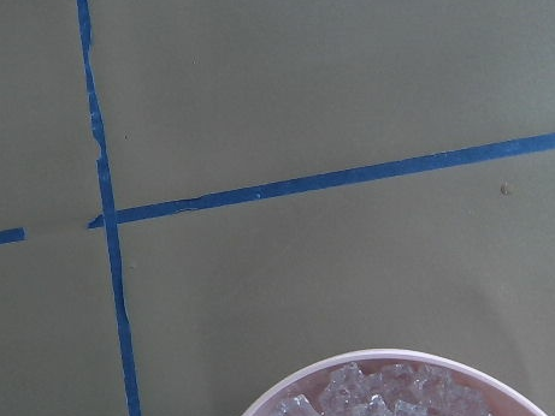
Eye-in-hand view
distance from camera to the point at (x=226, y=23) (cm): 39
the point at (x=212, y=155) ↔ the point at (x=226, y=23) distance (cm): 10
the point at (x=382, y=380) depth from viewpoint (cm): 34
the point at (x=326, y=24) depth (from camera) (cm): 38
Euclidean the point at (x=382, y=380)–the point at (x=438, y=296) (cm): 7
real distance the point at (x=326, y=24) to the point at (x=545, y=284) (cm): 22
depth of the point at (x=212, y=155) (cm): 40
